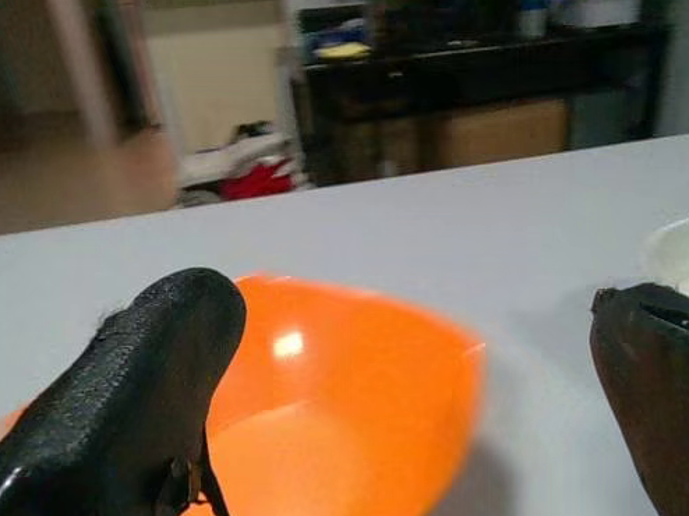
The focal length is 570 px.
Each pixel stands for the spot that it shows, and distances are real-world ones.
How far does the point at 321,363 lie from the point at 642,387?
0.808 feet

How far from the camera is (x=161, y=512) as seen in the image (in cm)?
7.0

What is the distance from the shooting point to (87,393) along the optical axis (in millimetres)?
64

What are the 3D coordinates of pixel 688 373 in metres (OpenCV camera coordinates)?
(0.045, 0.015, 0.072)

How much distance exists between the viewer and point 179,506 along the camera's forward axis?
0.249 ft

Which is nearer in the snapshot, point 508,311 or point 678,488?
point 678,488

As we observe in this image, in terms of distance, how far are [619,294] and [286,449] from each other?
0.764ft

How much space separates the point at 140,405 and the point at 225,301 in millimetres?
31

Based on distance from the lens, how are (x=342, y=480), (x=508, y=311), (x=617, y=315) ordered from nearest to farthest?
(x=617, y=315) → (x=342, y=480) → (x=508, y=311)

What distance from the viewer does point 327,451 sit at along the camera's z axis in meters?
0.29

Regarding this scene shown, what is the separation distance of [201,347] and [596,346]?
66 millimetres

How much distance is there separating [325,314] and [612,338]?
0.793 feet

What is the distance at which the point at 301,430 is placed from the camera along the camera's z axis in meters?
0.30

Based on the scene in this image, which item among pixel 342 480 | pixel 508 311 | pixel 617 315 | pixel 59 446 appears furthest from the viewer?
pixel 508 311

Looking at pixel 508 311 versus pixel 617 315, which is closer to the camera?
pixel 617 315

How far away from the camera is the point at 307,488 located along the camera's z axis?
270 millimetres

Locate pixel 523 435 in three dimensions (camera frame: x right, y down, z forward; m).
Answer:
(0.094, 0.093, 0.294)

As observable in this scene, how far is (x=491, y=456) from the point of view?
0.28 m

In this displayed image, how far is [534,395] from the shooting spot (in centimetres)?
31.9

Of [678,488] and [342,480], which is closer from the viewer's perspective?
[678,488]

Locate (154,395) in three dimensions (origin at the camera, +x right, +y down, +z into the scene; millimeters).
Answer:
(-22, 16, 68)

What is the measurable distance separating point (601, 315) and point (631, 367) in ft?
0.04

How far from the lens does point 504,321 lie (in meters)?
0.39
